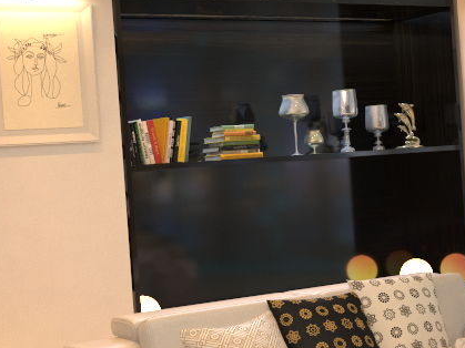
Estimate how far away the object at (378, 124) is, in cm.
661.5
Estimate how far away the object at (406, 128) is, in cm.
641.9
